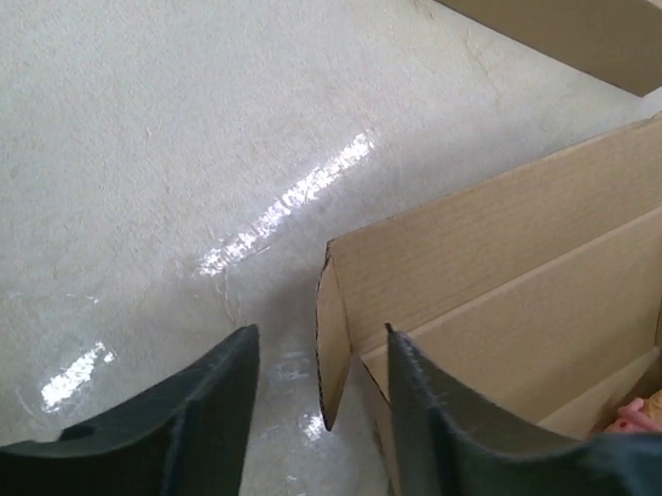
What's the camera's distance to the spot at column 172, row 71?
20 centimeters
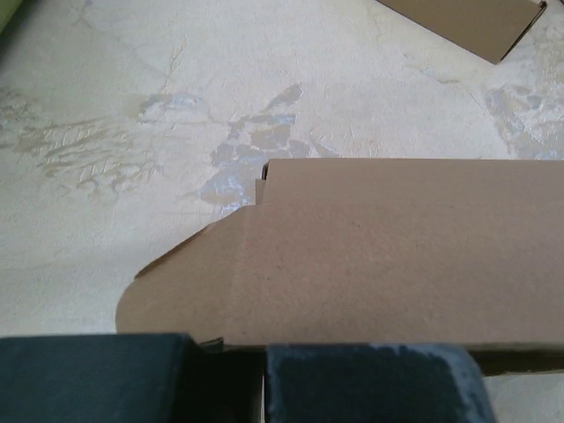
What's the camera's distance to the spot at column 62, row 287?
19 centimeters
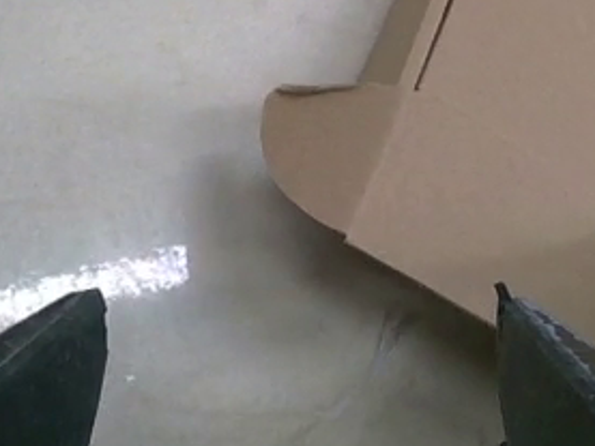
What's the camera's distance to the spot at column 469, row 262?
21 centimeters
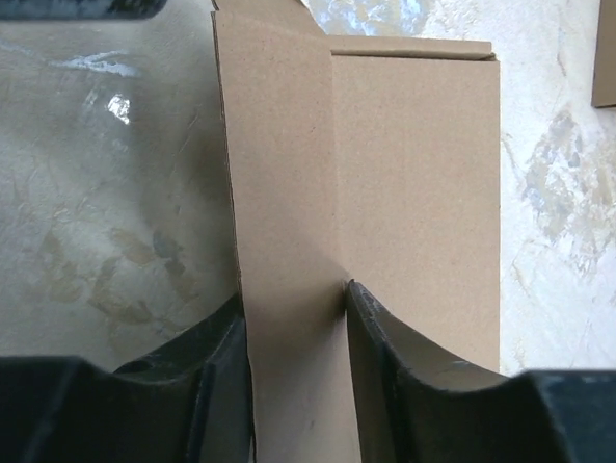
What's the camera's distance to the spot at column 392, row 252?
16 centimeters
